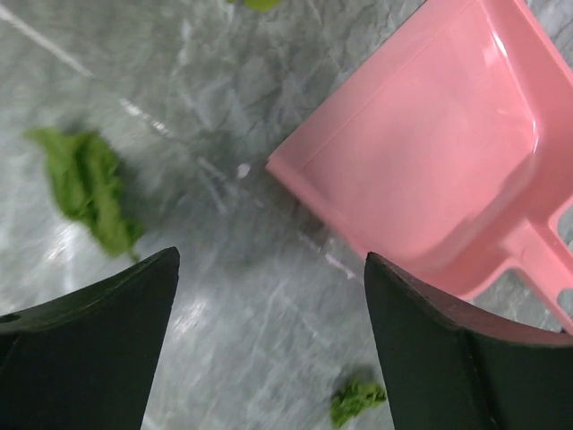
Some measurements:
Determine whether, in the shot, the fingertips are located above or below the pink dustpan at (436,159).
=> Below.
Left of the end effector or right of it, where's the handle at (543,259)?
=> right
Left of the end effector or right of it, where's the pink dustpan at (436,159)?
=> right
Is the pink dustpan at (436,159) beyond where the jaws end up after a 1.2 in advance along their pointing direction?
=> Yes.
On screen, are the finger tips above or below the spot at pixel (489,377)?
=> Above.
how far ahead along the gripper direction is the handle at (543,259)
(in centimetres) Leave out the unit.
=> 2.5
